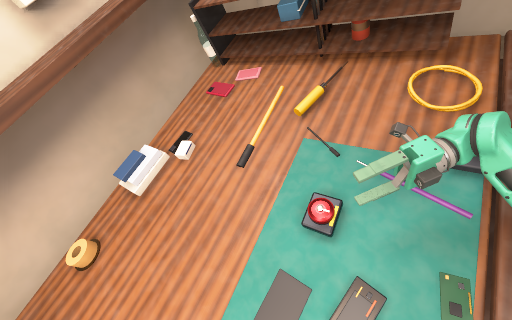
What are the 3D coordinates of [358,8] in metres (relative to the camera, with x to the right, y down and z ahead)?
(0.381, -0.563, 0.846)

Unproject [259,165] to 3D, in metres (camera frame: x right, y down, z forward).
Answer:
(0.013, 0.021, 0.859)

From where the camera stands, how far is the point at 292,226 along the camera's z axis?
2.244 ft

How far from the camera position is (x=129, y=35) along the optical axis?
3.879 ft

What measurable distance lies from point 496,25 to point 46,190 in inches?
115.61

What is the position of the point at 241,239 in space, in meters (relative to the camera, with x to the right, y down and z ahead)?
(-0.046, 0.254, 0.726)

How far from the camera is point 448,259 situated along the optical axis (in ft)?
1.69

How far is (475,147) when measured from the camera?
16.53 inches

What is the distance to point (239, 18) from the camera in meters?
1.18

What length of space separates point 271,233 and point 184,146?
56.4cm

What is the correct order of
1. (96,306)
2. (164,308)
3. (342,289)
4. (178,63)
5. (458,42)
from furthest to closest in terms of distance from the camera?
(178,63) > (458,42) > (96,306) > (164,308) > (342,289)

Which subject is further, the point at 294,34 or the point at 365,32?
the point at 294,34

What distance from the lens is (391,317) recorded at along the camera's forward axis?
0.50 meters

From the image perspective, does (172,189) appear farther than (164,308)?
Yes

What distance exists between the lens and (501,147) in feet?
1.30

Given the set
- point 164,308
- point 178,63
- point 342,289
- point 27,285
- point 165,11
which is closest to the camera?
point 342,289

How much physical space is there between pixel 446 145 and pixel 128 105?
53.81 inches

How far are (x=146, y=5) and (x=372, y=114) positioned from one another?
1272 mm

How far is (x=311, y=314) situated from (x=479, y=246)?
41.3 cm

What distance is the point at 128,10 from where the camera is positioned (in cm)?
94.9

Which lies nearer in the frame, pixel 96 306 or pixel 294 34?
pixel 96 306

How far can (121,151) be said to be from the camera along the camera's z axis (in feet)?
4.17

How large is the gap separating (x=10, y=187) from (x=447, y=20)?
71.45 inches
